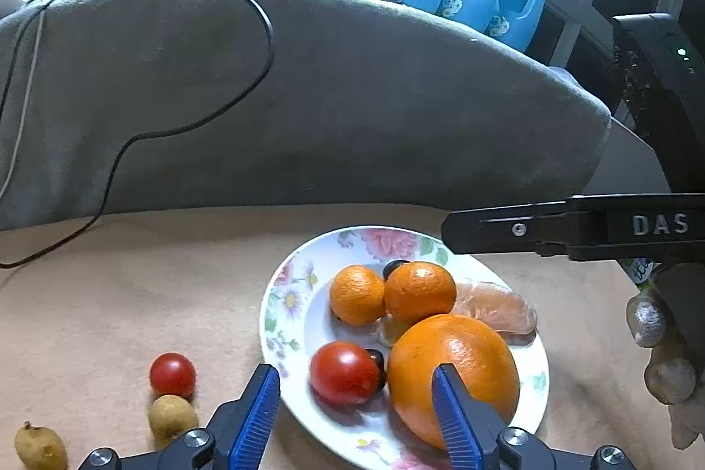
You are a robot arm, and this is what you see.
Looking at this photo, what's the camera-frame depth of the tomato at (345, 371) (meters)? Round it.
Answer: 0.15 m
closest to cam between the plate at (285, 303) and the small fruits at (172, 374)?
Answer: the small fruits
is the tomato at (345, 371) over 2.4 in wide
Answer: no
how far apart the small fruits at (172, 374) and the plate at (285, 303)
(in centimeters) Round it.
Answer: 7 cm
